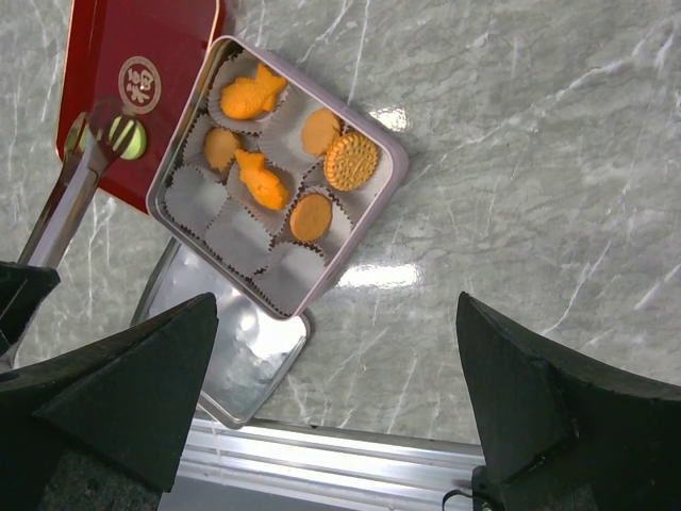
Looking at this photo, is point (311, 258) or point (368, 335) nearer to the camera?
point (311, 258)

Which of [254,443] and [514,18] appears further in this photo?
[254,443]

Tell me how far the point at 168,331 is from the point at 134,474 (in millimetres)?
34

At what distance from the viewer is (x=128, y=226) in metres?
0.482

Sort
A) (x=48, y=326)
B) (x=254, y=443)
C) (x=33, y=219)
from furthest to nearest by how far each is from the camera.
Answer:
(x=48, y=326), (x=33, y=219), (x=254, y=443)

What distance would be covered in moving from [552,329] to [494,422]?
0.904 feet

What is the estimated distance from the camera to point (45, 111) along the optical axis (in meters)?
0.485

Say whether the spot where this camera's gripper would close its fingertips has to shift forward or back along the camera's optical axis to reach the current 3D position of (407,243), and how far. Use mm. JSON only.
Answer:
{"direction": "forward", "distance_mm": 226}

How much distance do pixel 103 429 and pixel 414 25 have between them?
34.6 cm

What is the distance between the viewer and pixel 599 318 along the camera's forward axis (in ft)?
1.100

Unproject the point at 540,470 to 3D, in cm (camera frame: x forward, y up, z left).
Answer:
(8.2, -4.3, -3.8)

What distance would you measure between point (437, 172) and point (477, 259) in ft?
0.265

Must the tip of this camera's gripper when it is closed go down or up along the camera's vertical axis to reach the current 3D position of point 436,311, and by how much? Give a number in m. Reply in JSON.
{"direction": "down", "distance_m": 0.034}

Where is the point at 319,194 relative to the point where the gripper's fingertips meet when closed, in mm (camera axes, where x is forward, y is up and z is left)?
(215, 70, 19)

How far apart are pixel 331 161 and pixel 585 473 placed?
288 mm

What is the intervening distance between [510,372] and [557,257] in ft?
0.895

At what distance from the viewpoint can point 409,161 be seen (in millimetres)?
358

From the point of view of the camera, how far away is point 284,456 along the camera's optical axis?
481 millimetres

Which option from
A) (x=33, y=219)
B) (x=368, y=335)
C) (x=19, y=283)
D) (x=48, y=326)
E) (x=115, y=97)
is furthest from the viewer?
(x=48, y=326)

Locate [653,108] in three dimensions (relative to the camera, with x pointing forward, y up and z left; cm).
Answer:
(29.2, 10.3, -21.6)

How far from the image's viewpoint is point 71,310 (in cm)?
54.9

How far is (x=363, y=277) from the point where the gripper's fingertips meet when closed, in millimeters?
248

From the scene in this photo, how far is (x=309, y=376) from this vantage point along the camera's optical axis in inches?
17.49

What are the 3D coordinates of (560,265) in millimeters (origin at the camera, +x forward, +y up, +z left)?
(336, -10, -172)

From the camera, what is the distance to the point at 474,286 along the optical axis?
1.192ft

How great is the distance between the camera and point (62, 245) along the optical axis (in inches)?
13.90

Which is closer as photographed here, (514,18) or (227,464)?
(514,18)
